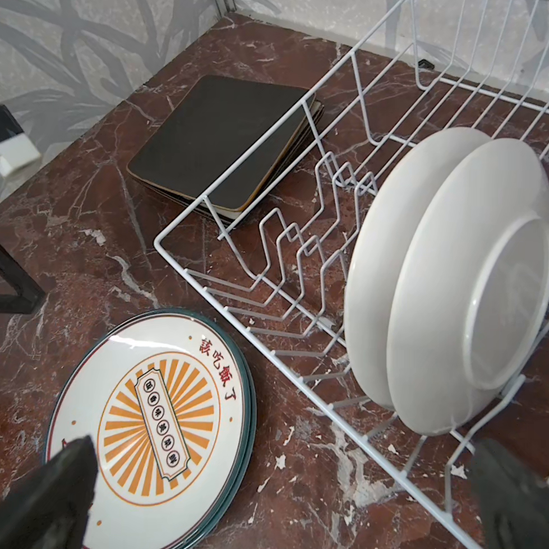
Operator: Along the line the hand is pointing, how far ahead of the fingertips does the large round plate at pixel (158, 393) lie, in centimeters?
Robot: 21.2cm
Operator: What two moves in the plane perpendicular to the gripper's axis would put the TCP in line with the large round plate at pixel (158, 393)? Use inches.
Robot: 4.5in left and 8.2in down
